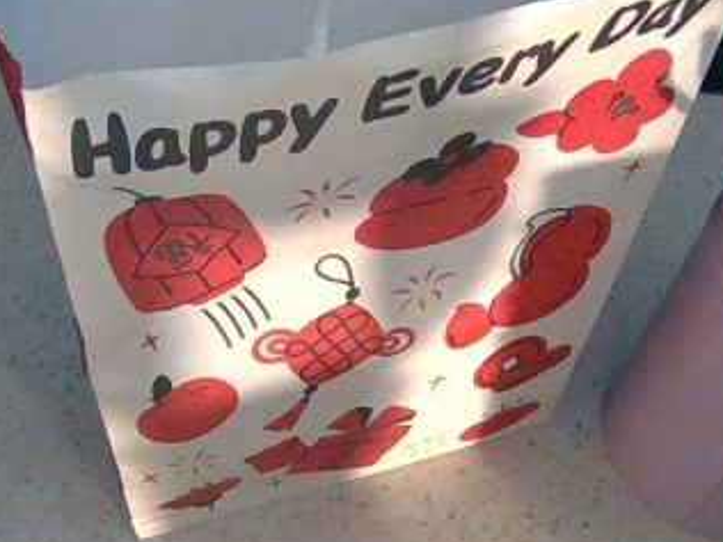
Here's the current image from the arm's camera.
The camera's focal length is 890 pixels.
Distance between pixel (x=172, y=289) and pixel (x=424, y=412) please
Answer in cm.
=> ~15.8 cm
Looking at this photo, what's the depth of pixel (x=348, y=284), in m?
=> 0.303 m or so.
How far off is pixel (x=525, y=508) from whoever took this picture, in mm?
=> The camera is 426 mm from pixel (x=525, y=508).
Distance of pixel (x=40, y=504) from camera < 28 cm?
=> No.
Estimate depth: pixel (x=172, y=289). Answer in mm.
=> Pixel (x=172, y=289) sits about 270 mm away.
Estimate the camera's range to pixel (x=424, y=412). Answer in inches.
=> Around 15.4 in.
